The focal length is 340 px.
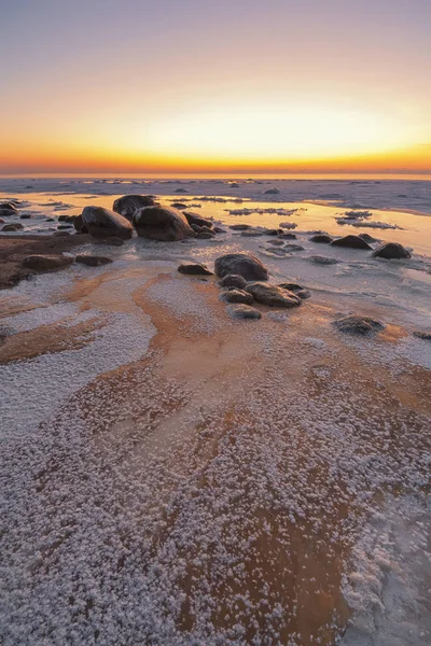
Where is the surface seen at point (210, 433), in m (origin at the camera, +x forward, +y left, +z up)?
(2.69, 0.04, -0.88)

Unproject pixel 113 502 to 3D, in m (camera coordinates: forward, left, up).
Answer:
(2.09, 0.63, -1.11)

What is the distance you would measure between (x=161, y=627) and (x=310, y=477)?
4.06ft

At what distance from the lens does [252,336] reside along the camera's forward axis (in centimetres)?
436

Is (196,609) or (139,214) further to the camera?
(139,214)

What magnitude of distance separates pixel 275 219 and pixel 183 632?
56.3ft

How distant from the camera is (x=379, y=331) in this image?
4.61m

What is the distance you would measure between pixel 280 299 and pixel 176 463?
11.8ft

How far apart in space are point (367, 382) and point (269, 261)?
5.64 metres

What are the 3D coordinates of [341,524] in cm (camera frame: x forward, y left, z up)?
(202, -75, -121)

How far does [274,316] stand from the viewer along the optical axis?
504 centimetres

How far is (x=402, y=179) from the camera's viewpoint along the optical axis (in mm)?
72250

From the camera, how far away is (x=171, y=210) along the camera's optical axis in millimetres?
11094

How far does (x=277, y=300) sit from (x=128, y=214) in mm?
9931

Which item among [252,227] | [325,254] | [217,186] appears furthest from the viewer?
[217,186]

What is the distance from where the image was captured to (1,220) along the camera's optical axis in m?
14.4

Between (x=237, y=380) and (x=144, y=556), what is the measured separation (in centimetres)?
182

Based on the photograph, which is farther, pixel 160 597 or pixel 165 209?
pixel 165 209

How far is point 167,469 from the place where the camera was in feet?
7.68

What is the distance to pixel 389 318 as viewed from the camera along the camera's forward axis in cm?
512

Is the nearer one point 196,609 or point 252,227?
point 196,609

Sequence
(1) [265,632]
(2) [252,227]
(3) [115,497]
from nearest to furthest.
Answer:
(1) [265,632], (3) [115,497], (2) [252,227]

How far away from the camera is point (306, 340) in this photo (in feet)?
14.1
